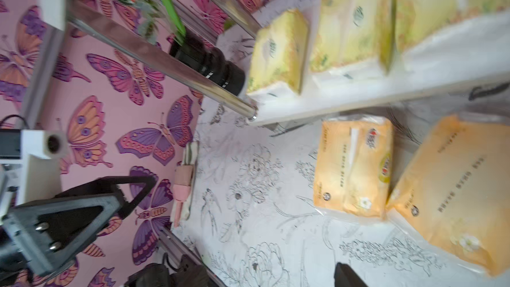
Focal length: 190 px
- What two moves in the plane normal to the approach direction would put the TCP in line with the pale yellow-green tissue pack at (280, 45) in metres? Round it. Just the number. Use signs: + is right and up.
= (0.01, 0.11)
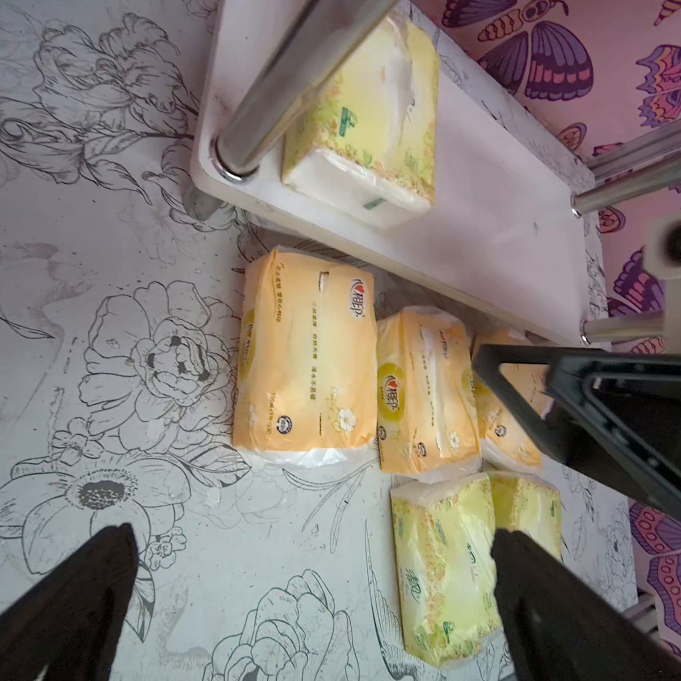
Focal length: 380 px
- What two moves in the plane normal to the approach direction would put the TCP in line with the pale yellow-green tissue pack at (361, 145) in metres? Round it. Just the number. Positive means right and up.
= (0.03, 0.08)
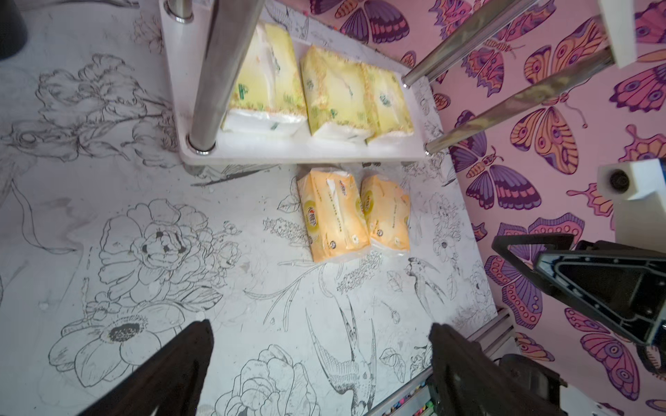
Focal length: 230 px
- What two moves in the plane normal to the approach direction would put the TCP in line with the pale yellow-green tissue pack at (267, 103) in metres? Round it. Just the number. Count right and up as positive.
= (-0.06, 0.06)
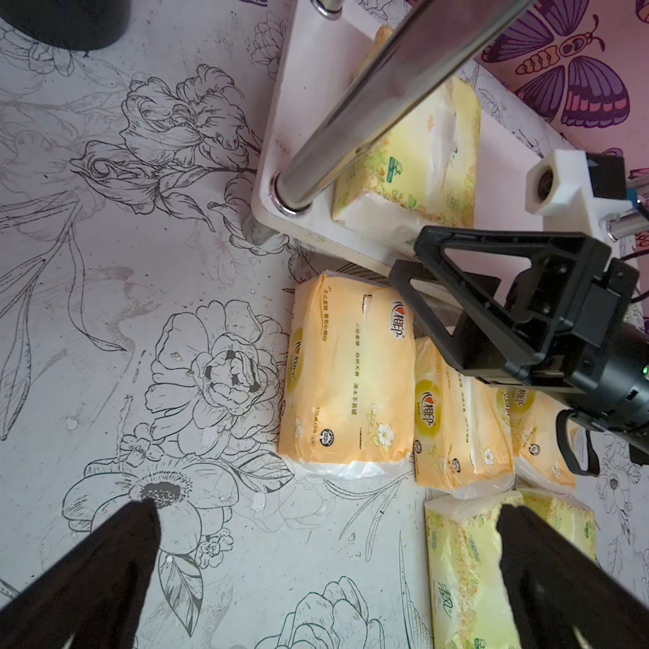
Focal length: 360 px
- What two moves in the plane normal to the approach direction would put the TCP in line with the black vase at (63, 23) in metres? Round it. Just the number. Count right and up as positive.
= (-0.16, 0.14)
